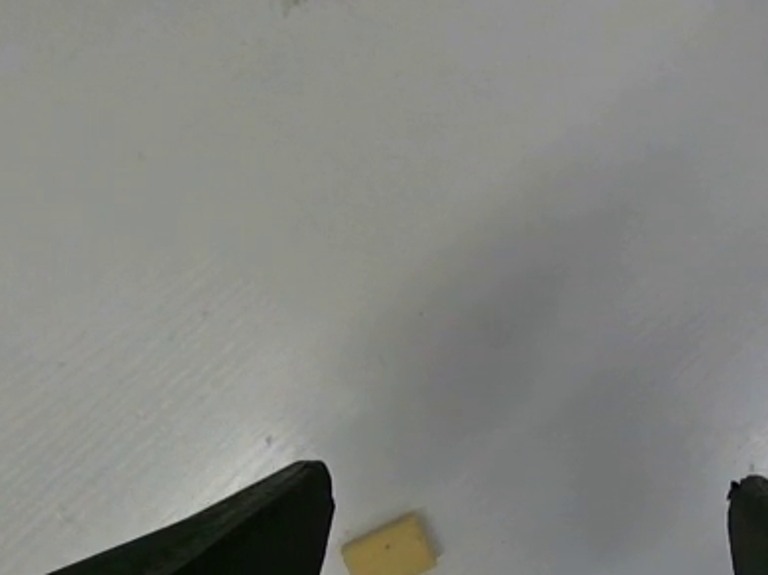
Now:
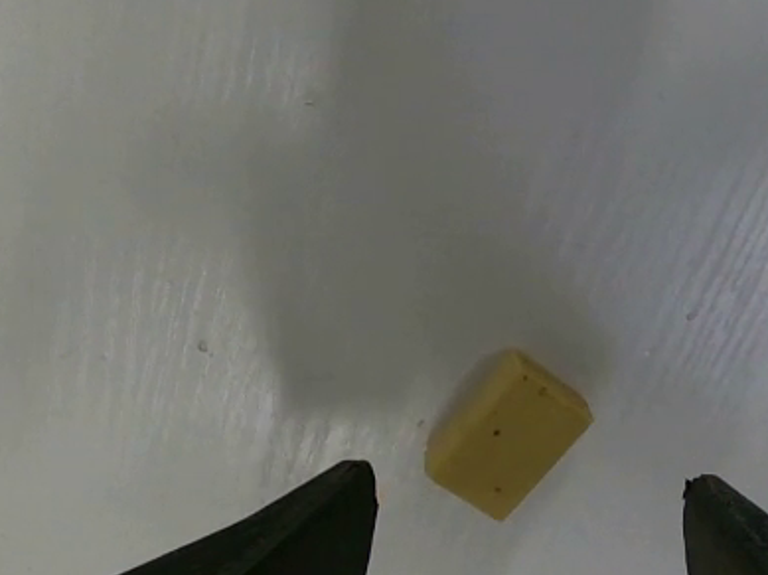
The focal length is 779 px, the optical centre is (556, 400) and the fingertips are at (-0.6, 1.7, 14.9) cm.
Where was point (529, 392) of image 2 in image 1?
[413, 534]
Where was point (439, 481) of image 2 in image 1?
[345, 562]
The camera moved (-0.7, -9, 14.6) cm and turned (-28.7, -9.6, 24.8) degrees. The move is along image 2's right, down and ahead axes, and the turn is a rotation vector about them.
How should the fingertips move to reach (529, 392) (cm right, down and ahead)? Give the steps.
Match in image 1: (413, 534)
Lens distortion: small
Corrected for the turn = (413, 534) rotated by (28.7, 9.6, -24.8) degrees = (526, 166)
Shift in y = 166 - 392 = -226 px
Pixels from centre = 166 - 400 = -234 px
Depth = (focal length * move down - pixels from centre * move ahead) / shift = (779 * (-9) - (-234) * 14.6) / (-226) = (-7011 - (-3416.4)) / (-226) = -3594.6 / (-226) = 15.9 cm
Right of the camera = (x - centre x) * depth / focal length = (529 - 556) * 15.9 / 779 = -0.6 cm
Down from the camera = (y - centre y) * depth / focal length = (392 - 400) * 15.9 / 779 = -0.2 cm
From the fingertips = (right, down, depth) - fingertips = (-0.6, -0.2, 15.9) - (-0.6, 1.7, 14.9) = (0.0, -1.9, 1.0) cm
Is that point where the fingertips would close? no
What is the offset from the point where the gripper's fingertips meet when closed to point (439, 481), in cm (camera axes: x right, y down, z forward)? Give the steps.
Match in image 1: (345, 562)
Lens distortion: small
Corrected for the turn = (345, 562) rotated by (28.7, 9.6, -24.8) degrees = (480, 220)
Shift in y = 220 - 481 = -261 px
Pixels from centre = 220 - 400 = -180 px
Depth = (focal length * move down - pixels from centre * move ahead) / shift = (779 * (-9) - (-180) * 14.6) / (-261) = (-7011 - (-2628)) / (-261) = -4383 / (-261) = 16.8 cm
Right of the camera = (x - centre x) * depth / focal length = (439 - 556) * 16.8 / 779 = -2.5 cm
Down from the camera = (y - centre y) * depth / focal length = (481 - 400) * 16.8 / 779 = 1.7 cm
From the fingertips = (right, down, depth) - fingertips = (-2.5, 1.7, 16.8) - (-0.6, 1.7, 14.9) = (-1.9, 0.0, 1.9) cm
Is that point where the fingertips would close? maybe
